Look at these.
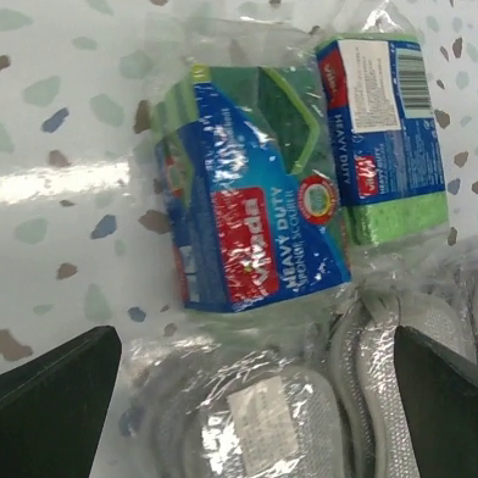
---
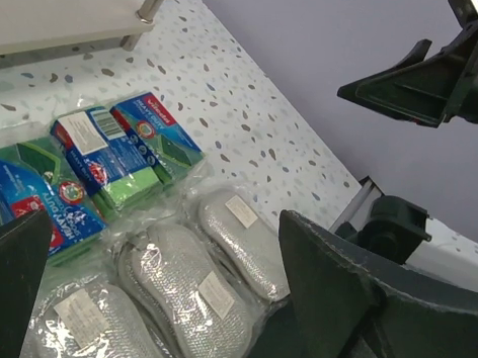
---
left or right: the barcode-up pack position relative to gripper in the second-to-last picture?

Right.

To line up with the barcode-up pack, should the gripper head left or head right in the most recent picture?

Left.

